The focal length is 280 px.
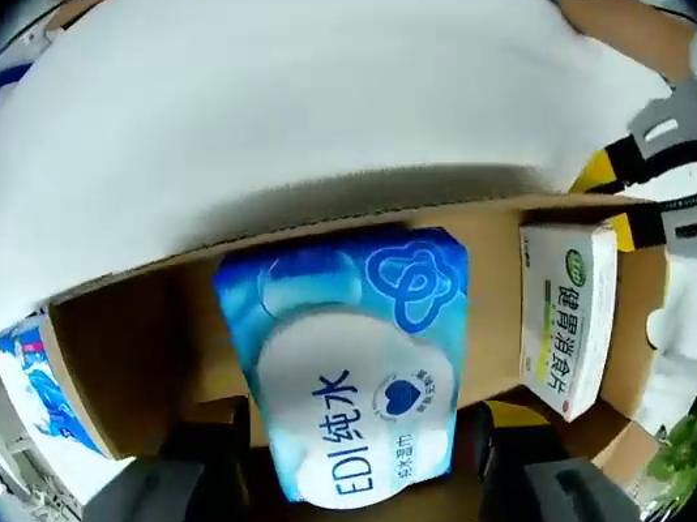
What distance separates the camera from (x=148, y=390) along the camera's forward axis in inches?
3.66

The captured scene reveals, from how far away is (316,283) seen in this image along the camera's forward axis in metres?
0.10

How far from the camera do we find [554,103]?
15.8cm

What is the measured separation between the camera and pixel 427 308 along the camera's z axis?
0.10 metres

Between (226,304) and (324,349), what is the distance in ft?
0.13

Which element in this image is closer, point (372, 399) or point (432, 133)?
point (372, 399)

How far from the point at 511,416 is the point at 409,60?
0.20m

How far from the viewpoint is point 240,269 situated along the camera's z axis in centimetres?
9.5

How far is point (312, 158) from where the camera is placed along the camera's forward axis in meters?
0.14

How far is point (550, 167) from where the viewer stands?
163mm

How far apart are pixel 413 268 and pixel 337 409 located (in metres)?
0.06

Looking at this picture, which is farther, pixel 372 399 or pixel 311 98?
pixel 311 98

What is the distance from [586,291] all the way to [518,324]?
73mm

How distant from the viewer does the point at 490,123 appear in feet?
0.50

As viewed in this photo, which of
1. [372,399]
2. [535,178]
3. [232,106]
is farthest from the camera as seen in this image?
[535,178]

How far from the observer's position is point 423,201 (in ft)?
0.51

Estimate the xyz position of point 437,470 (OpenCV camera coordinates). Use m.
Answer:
(0.048, 0.110, 0.110)

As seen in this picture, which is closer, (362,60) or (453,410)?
(453,410)

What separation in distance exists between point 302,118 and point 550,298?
0.18 metres

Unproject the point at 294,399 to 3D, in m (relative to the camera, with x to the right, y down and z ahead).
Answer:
(-0.020, 0.050, 0.090)

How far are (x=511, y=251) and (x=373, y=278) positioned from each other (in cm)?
12.2

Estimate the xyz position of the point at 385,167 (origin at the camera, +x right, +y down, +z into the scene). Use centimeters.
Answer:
(2.1, -5.3, 14.9)

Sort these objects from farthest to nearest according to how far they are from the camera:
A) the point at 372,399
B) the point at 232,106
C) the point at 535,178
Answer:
the point at 535,178 → the point at 232,106 → the point at 372,399
